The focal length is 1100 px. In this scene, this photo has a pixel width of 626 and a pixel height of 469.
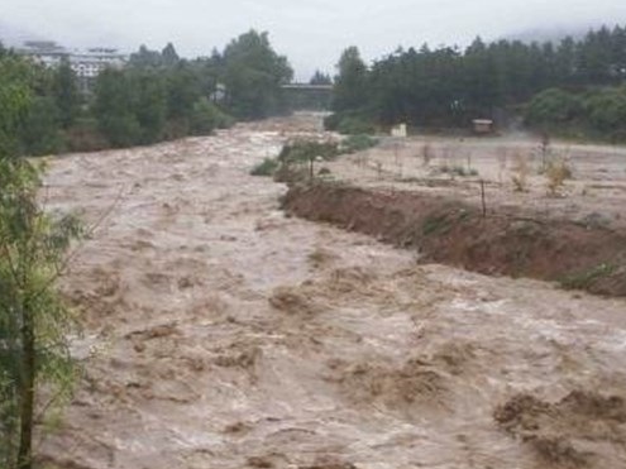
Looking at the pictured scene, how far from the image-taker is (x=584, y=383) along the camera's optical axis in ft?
55.4

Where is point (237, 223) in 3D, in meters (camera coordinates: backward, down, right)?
(-34.71, -0.36, -2.39)

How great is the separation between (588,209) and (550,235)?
253 centimetres

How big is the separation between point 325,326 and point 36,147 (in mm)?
6018

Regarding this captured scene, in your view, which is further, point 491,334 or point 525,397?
point 491,334

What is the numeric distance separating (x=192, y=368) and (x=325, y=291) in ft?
23.1

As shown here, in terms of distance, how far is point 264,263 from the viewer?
27.3 meters

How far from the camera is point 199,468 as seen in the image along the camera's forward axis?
41.4 ft

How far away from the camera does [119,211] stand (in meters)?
35.6

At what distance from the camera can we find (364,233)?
32.4m

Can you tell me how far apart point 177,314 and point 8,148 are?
385 inches

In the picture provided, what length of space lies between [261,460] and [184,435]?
4.85 ft

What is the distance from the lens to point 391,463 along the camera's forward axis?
42.5ft

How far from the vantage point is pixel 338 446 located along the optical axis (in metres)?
13.5

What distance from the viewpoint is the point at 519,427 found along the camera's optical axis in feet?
47.5

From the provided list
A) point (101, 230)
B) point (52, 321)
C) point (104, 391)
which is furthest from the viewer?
point (101, 230)

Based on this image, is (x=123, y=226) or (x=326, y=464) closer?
(x=326, y=464)

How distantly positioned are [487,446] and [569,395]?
234cm

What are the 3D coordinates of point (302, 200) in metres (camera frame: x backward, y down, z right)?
(-37.44, -1.16, -0.34)

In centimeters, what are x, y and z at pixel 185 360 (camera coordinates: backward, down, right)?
(-1711, 196, -198)

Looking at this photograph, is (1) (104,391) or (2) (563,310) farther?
(2) (563,310)

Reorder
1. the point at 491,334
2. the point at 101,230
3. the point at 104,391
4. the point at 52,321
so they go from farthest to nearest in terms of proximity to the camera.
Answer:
the point at 101,230, the point at 491,334, the point at 104,391, the point at 52,321

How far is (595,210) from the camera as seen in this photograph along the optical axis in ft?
91.3
